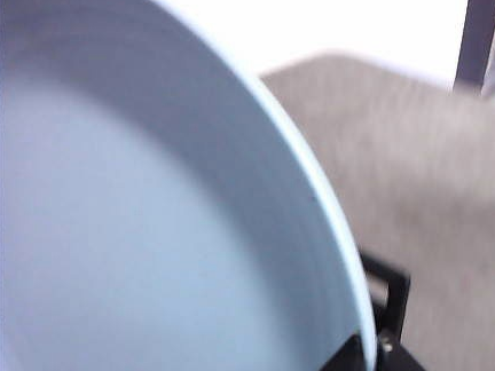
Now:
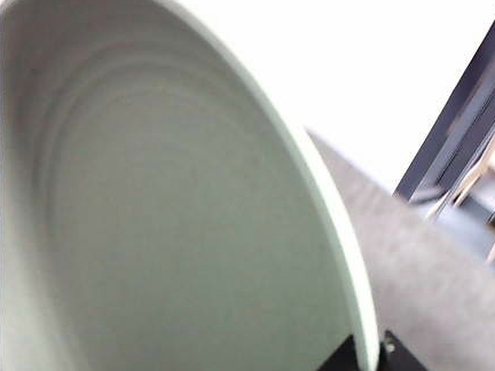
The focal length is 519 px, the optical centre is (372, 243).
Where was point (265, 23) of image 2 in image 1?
out of view
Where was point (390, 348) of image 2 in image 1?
on the gripper
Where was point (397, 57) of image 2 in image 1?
out of view
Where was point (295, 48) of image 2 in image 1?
out of view
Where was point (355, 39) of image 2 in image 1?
out of view
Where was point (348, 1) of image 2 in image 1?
out of view
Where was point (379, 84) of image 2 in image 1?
out of view
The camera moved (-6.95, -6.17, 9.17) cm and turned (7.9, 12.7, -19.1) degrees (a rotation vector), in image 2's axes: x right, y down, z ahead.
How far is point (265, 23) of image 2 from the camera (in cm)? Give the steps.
Match in image 1: out of view, so can't triangulate
Depth by eye: about 79.1 cm
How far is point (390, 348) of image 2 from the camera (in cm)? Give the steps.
Match in image 1: it moves with the camera, so can't triangulate
Depth by eye: about 11.8 cm
